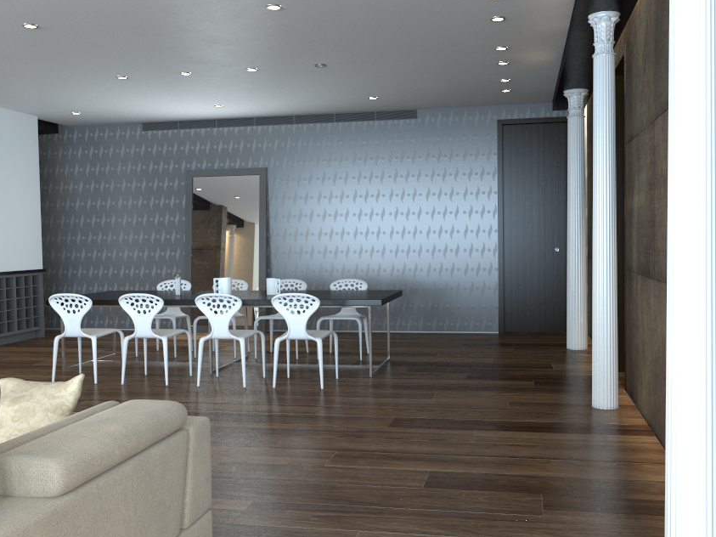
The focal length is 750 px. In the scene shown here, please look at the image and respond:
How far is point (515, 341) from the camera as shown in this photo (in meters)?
9.17

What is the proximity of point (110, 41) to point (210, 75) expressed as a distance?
1.49m

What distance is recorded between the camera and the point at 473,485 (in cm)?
389

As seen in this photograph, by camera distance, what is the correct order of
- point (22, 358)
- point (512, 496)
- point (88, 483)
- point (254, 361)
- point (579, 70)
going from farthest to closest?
point (22, 358) → point (254, 361) → point (579, 70) → point (512, 496) → point (88, 483)

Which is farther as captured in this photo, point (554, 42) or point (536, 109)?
point (536, 109)

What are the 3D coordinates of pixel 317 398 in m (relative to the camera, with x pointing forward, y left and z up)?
(6.12, 0.33, -1.05)

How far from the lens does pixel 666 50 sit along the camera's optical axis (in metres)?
4.30

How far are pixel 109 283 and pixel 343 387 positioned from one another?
230 inches

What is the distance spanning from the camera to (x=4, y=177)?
31.6ft

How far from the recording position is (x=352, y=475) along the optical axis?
4.11 meters

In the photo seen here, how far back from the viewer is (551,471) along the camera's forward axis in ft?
13.5

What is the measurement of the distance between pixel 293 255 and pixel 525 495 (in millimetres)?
7122

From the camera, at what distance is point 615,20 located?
5.44m

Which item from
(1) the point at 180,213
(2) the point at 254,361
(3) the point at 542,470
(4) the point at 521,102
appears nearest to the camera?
(3) the point at 542,470

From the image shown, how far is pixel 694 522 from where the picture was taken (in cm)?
263

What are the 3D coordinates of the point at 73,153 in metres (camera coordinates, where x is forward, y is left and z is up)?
(11.16, 4.17, 1.69)

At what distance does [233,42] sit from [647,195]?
3.69 metres

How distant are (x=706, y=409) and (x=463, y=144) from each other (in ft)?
25.1

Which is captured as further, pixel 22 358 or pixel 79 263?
pixel 79 263

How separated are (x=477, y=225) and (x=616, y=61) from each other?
368 centimetres

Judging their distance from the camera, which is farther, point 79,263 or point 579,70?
point 79,263

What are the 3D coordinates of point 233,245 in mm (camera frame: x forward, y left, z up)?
(10574, 1732, 315)

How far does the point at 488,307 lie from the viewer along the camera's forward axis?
9962 mm
